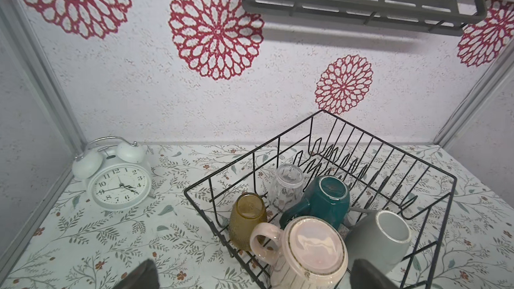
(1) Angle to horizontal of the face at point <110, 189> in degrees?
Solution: 86 deg
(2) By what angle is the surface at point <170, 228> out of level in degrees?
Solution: 0 deg
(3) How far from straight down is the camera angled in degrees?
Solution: 52 deg
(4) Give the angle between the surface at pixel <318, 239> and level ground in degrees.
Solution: 4 deg
